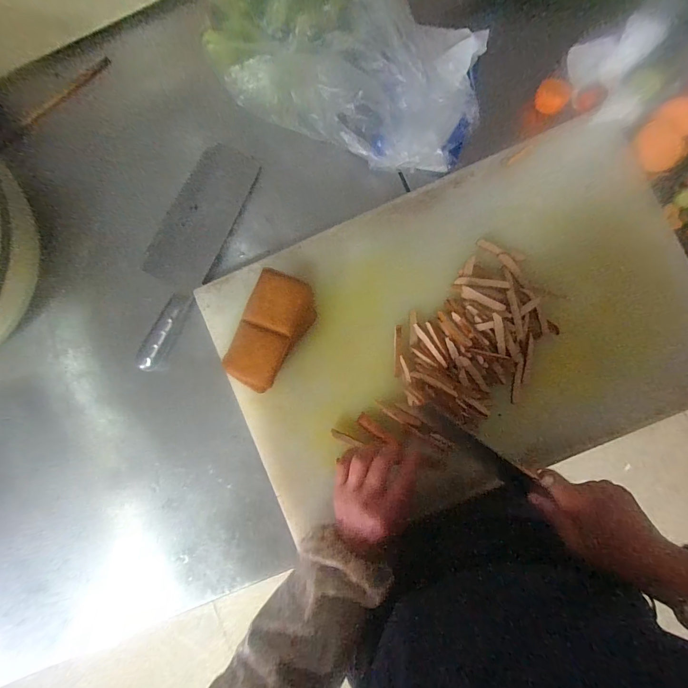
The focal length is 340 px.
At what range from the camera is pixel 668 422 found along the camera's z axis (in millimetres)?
1161

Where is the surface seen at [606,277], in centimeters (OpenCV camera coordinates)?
(31.6, -8.0, 40.6)

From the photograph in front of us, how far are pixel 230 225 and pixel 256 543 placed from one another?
1.405 feet

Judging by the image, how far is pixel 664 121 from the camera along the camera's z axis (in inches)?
16.01

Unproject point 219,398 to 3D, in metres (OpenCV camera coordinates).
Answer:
(-0.169, 0.074, 0.460)

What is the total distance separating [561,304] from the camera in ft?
1.342

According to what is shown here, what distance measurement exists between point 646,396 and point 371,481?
13.55 inches

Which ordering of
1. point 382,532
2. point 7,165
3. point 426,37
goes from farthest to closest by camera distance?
point 7,165
point 426,37
point 382,532

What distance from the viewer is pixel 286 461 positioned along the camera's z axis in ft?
1.388

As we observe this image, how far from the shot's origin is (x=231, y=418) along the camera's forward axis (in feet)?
1.515

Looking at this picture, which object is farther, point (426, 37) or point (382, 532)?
point (426, 37)

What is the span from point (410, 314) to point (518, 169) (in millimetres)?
226

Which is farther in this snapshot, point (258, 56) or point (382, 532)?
point (258, 56)

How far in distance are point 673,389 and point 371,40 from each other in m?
0.529

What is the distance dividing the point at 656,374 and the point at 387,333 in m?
0.319

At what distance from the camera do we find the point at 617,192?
1.348 ft

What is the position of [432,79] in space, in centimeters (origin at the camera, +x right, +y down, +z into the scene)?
(10.2, -30.3, 38.7)

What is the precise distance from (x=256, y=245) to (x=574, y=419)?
46.0 cm

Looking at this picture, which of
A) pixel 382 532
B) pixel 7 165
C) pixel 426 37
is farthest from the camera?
pixel 7 165

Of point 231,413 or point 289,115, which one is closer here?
point 289,115

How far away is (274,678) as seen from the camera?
0.279m

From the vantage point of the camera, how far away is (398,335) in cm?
41.8

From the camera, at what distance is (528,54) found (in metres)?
0.458
